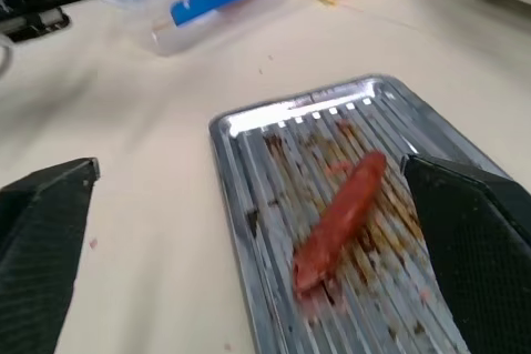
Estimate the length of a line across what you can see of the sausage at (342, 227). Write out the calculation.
Physical size ≈ 1.9 cm
Opposite edges: (322, 214), (355, 235)
Apparent size = sqrt((355 - 322)^2 + (235 - 214)^2) = 39 px
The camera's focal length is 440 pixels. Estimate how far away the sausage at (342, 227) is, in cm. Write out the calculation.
Depth = focal length * physical size / apparent size = 440 * 1.9 / 39 = 21.4 cm
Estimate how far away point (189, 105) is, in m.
0.38
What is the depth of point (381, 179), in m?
0.24
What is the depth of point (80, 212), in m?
0.09
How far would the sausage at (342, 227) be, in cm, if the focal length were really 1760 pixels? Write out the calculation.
Depth = focal length * physical size / apparent size = 1760 * 1.9 / 39 = 85.7 cm
